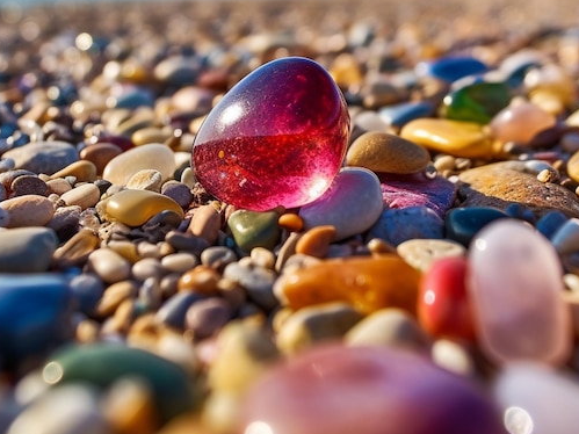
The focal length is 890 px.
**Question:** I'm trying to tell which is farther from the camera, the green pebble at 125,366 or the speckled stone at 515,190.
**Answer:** The speckled stone.

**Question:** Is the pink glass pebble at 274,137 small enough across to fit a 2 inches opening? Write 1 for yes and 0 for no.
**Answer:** 1

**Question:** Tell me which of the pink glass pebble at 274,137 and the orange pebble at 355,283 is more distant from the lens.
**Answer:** The pink glass pebble.

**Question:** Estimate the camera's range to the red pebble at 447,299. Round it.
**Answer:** ~4 inches.

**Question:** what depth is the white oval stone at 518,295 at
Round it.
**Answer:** ~4 inches.

